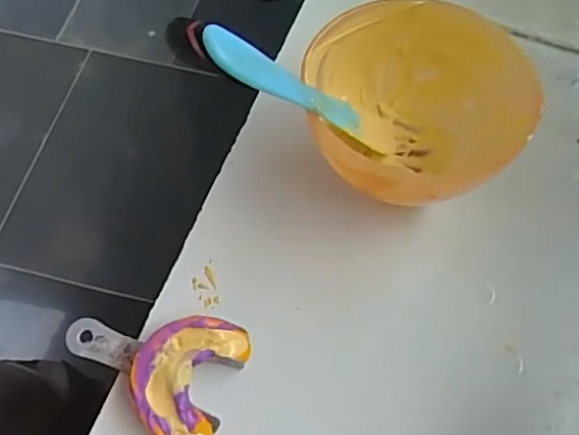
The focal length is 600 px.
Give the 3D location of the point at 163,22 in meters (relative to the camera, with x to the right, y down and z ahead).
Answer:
(-0.323, -0.499, 1.537)

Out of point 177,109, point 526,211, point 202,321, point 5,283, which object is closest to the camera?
point 202,321

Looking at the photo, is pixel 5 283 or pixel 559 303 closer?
pixel 559 303

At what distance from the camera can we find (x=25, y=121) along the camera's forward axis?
1.398 m

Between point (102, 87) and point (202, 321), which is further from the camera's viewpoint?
point (102, 87)

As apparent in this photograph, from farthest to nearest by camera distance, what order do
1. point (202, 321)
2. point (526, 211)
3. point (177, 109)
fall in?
1. point (177, 109)
2. point (526, 211)
3. point (202, 321)

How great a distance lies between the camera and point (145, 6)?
5.118 feet

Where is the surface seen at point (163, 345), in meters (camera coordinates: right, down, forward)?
(-0.066, 0.067, 0.312)

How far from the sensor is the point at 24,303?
1.217m

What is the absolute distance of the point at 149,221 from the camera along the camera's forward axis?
1508mm

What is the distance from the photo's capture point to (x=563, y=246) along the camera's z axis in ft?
1.201

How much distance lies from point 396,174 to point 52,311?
3.575 ft

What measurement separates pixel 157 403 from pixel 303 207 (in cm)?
16.6

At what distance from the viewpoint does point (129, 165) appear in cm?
146.6

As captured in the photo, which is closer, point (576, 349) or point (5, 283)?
point (576, 349)

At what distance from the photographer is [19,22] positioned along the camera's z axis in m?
1.509

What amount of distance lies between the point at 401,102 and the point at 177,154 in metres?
1.122

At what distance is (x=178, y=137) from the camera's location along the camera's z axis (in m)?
1.437

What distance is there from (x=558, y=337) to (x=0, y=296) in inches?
45.31

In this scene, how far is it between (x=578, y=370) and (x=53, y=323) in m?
1.102

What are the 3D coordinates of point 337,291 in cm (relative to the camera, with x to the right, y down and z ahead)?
(3.3, 5.0, 40.7)

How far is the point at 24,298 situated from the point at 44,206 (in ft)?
1.115

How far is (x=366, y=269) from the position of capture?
39.5 centimetres
